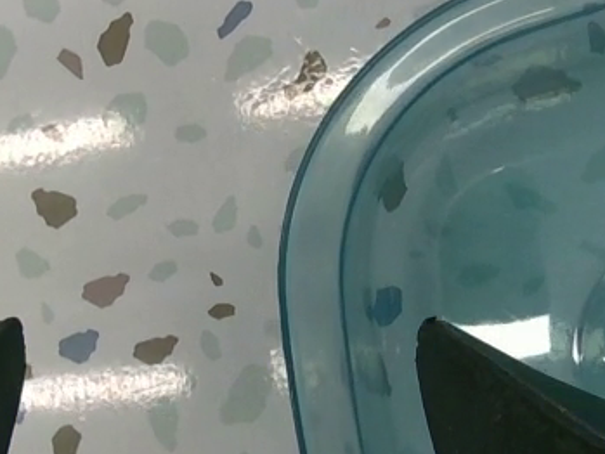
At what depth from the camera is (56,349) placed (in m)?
0.265

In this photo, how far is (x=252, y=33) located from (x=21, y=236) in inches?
4.73

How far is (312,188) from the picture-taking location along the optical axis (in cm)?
17.2

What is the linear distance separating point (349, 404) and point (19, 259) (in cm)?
15.7

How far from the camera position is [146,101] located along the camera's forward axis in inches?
10.03

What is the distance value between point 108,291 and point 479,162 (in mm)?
146

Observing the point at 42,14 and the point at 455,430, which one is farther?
the point at 42,14

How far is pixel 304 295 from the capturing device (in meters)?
0.173

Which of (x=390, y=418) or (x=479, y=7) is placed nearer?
(x=479, y=7)

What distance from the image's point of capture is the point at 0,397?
0.127 m

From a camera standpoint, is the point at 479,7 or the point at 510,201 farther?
the point at 510,201

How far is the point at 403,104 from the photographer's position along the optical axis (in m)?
0.173

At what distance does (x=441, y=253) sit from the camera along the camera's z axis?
24.9 cm

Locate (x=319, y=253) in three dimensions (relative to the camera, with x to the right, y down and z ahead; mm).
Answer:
(4, 7, 173)

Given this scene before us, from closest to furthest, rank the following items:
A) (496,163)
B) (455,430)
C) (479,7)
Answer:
(455,430), (479,7), (496,163)

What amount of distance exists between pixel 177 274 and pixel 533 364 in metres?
0.133

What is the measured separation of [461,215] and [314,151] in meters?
0.094

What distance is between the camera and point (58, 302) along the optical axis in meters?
0.264

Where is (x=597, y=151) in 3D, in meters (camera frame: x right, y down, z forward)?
(0.099, -0.025, 0.243)

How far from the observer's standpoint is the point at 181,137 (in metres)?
0.255

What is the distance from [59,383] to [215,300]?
0.246 feet

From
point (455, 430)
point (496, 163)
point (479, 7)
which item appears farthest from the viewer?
point (496, 163)

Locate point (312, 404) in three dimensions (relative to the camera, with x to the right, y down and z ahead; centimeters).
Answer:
(0.2, 4.5, 17.4)
